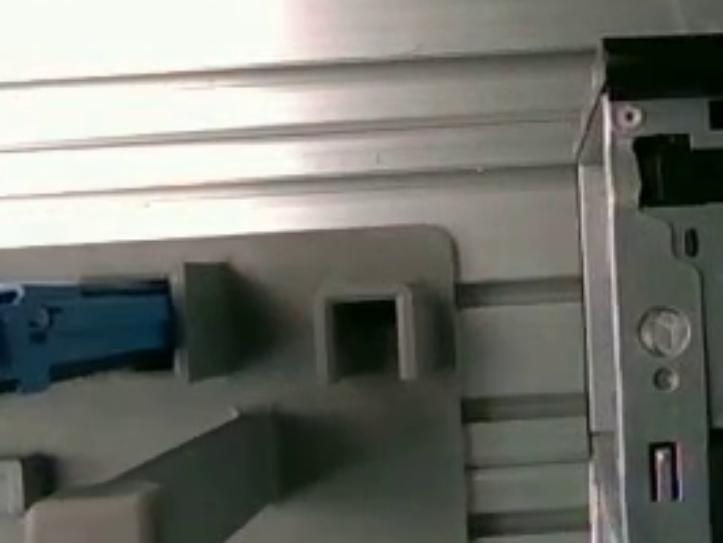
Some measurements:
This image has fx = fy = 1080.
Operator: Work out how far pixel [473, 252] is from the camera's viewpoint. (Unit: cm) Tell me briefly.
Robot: Relative to the camera, pixel [473, 252] sits at a depth of 37.3 cm.
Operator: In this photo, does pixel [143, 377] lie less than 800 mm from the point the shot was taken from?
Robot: yes
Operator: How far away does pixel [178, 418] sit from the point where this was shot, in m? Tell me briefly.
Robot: The camera is separated from pixel [178, 418] by 0.384 m.
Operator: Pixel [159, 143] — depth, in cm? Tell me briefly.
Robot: The estimated depth of pixel [159, 143] from the camera is 39.2 cm.
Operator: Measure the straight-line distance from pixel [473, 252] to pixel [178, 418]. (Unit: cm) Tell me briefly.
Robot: The 3D distance between pixel [473, 252] and pixel [178, 418] comes to 11.4 cm.
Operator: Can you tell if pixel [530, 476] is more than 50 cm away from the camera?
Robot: no
